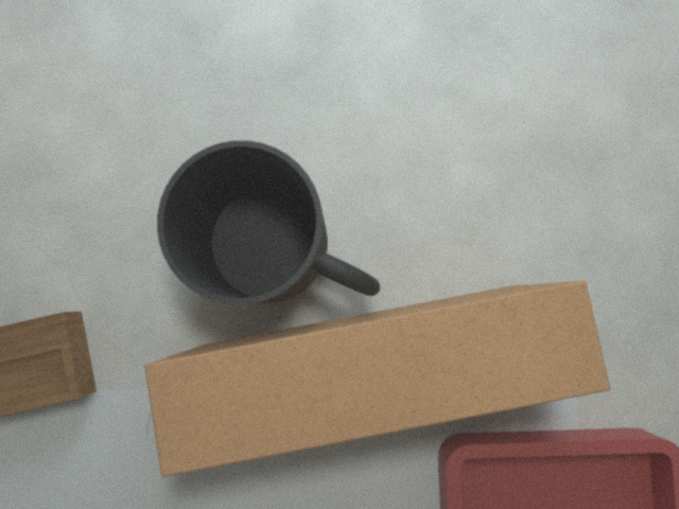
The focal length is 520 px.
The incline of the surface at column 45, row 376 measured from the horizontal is 0 deg.
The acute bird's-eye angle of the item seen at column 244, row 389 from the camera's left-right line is 11 deg.
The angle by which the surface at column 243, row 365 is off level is 0 deg.
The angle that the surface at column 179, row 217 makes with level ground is 90 deg.
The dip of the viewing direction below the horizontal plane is 85 deg.
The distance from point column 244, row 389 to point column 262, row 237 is 130 millimeters.
